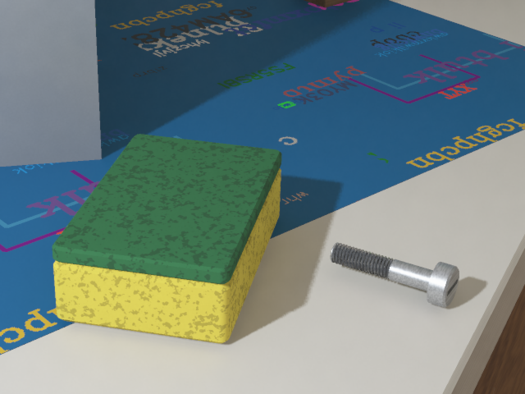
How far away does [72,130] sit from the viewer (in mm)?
481

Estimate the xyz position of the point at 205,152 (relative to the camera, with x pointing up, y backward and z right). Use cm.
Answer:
(1.7, -43.1, -2.2)

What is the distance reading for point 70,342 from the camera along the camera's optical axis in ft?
1.21

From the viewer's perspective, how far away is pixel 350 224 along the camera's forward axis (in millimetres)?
446

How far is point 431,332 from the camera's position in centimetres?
38.1

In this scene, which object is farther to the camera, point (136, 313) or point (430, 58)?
point (430, 58)

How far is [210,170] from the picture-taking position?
417 mm

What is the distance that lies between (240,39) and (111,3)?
99 millimetres

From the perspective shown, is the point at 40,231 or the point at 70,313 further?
the point at 40,231

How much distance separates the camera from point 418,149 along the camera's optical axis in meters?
0.51

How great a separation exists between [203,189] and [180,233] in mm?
33

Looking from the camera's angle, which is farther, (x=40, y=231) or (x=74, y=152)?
(x=74, y=152)

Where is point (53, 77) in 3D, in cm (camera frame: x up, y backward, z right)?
(5.0, -46.8, -8.8)

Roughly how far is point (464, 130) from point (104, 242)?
8.79 inches

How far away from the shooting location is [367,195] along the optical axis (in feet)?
1.53

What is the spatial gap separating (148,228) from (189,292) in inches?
1.16

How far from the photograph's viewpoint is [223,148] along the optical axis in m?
0.43
